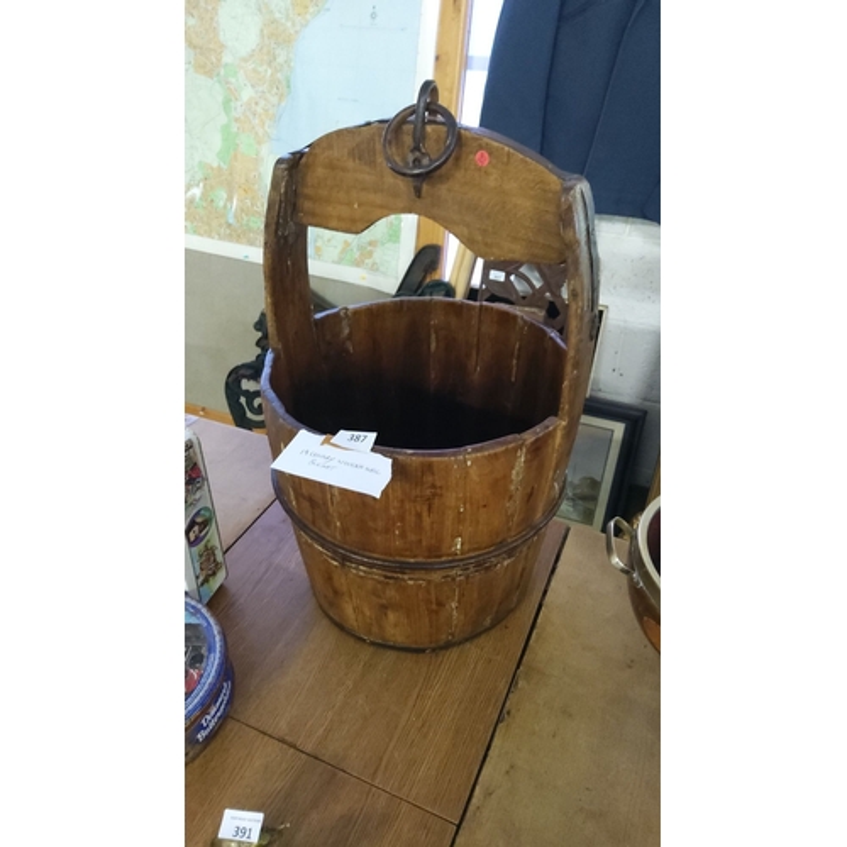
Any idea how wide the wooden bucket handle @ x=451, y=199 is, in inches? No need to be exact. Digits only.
13
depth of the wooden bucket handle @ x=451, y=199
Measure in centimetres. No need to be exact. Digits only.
87
